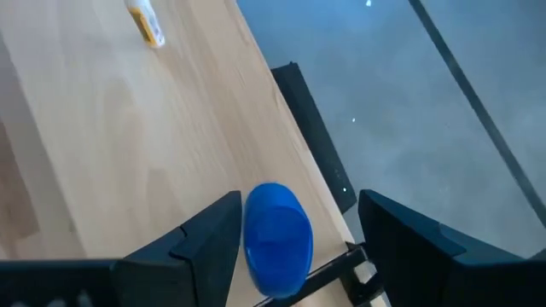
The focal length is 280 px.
Between the blue bottle at pixel [277, 240] and the spot at [444, 40], the one more in the foreground is the blue bottle at pixel [277, 240].
Of the spot at [235, 95] and the spot at [409, 226], the one with the larger depth is the spot at [235, 95].
By my estimate, the spot at [24, 205] is 34.2 cm from the camera.
The camera is separated from the spot at [77, 175] by 22.6 cm.
